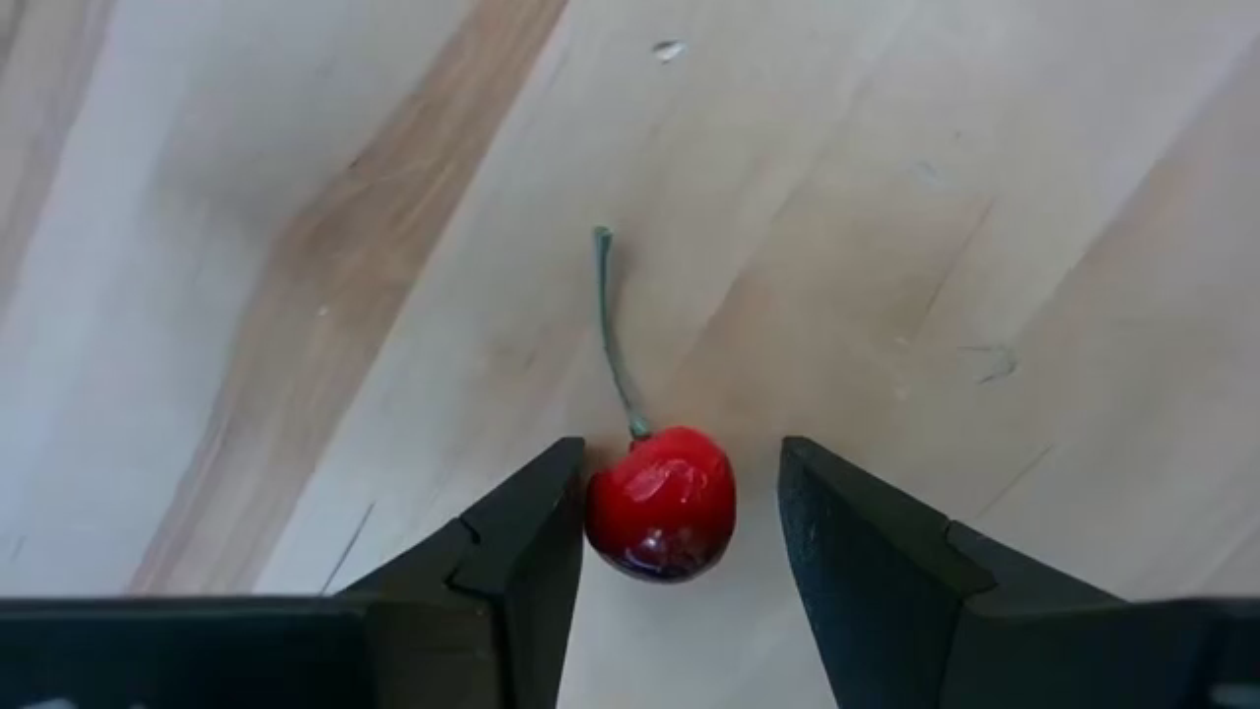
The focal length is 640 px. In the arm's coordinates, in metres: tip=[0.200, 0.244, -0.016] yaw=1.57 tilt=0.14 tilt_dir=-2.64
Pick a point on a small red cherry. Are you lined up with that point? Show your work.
Small red cherry: at (662, 501)
Where the gripper would land: (693, 470)
Error right in the image: about -0.005 m
Error up in the image: about -0.001 m
Image right, in the arm's axes = (cos(yaw), sin(yaw)) = (cos(1.57), sin(1.57)) = (0.001, 1.000)
Image up, in the arm's axes = (-sin(yaw), cos(yaw)) = (-1.000, 0.001)
Move = error right * image right + error up * image up = -0.005 * (0.001, 1.000) + (-0.001) * (-1.000, 0.001) = (0.001, -0.005) m
Goal = tip + move = (0.200, 0.244) + (0.001, -0.005) = (0.201, 0.239) m
Length of the move = sqrt(0.001^2 + (-0.005)^2) = 0.005 m
Lined up (within 0.02 m)? 0.005 < 0.02, so yes
